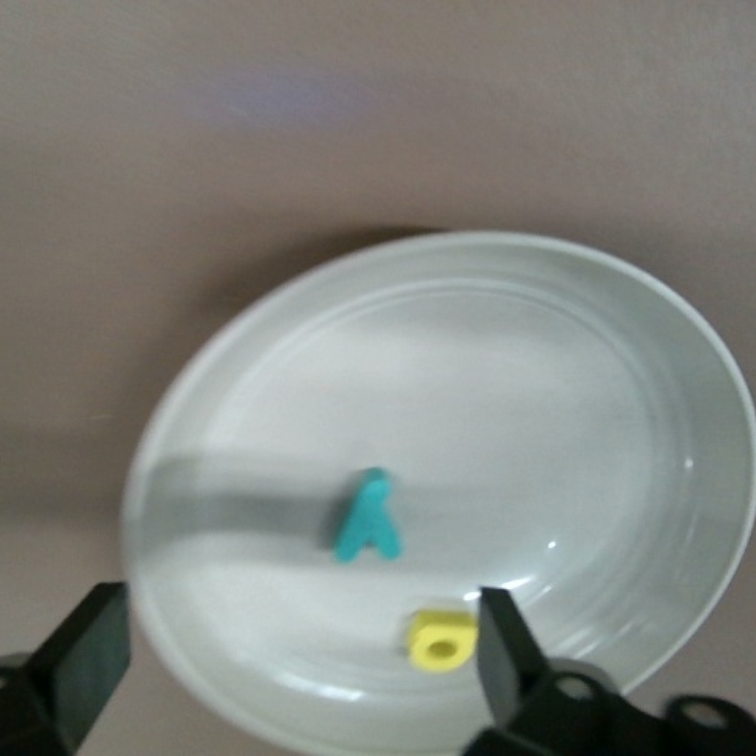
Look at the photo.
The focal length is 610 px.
EE-frame delta to the beige plate @ [550, 394]: 7.6 cm to the right / 5.1 cm up / 3.7 cm forward
